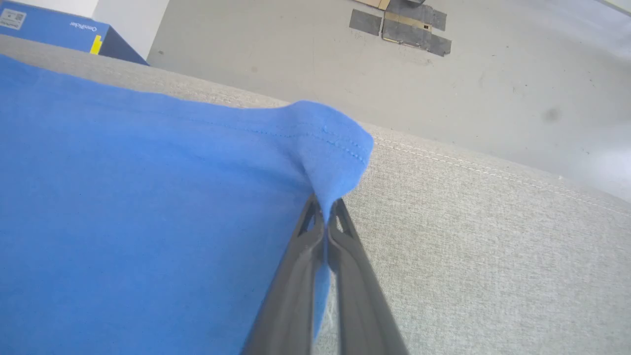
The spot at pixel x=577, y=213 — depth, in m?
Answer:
~0.202 metres.
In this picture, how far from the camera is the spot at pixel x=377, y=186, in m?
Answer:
~0.178 metres.
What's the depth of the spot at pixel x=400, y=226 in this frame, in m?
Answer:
~0.172 metres.
